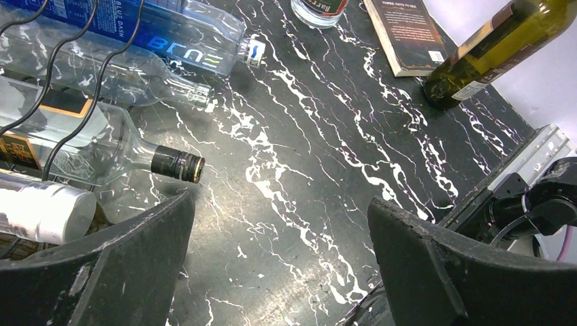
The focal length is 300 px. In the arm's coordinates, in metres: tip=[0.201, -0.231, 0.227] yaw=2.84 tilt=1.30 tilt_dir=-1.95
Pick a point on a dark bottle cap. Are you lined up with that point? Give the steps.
Dark bottle cap: pixel (177, 164)
Going straight down, the gripper lands at: (227, 251)
Offset right in the image ~ -0.063 m
Offset up in the image ~ 0.074 m
Image right, in the arm's axes = (cos(yaw), sin(yaw)) = (cos(2.84), sin(2.84)) = (-0.955, 0.297)
Image up, in the arm's axes = (-sin(yaw), cos(yaw)) = (-0.297, -0.955)
Move = offset right * image right + offset up * image up = -0.063 * (-0.955, 0.297) + 0.074 * (-0.297, -0.955) = (0.038, -0.089) m
Target = tip + move = (0.201, -0.231) + (0.038, -0.089) = (0.239, -0.320) m
Distance to move = sqrt(0.038**2 + (-0.089)**2) = 0.097 m
Lined up (within 0.02 m)? 0.097 >= 0.02, so no
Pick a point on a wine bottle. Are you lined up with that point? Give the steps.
Wine bottle: pixel (141, 83)
Going straight down, the gripper lands at: (227, 251)
Offset right in the image ~ -0.116 m
Offset up in the image ~ 0.172 m
Image right, in the arm's axes = (cos(yaw), sin(yaw)) = (cos(2.84), sin(2.84)) = (-0.955, 0.297)
Image up, in the arm's axes = (-sin(yaw), cos(yaw)) = (-0.297, -0.955)
Move = offset right * image right + offset up * image up = -0.116 * (-0.955, 0.297) + 0.172 * (-0.297, -0.955) = (0.060, -0.199) m
Target = tip + move = (0.201, -0.231) + (0.060, -0.199) = (0.261, -0.430) m
Distance to move = sqrt(0.060**2 + (-0.199)**2) = 0.208 m
Lined up (within 0.02 m)? 0.208 >= 0.02, so no
